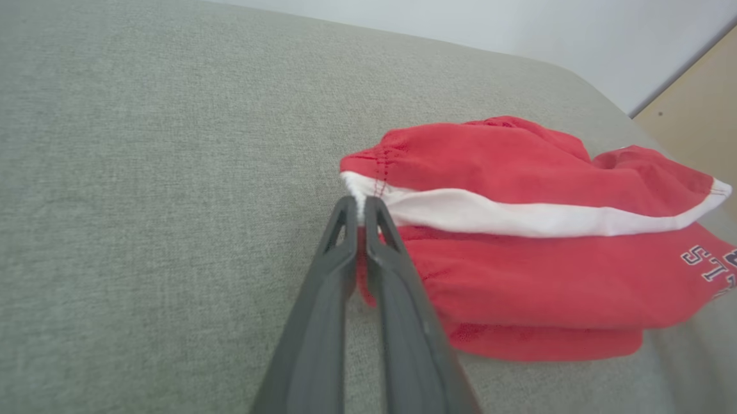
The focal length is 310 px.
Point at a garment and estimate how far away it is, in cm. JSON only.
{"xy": [513, 241], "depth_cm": 14.6}
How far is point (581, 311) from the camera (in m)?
0.137
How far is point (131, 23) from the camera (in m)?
0.220
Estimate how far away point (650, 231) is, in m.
0.177
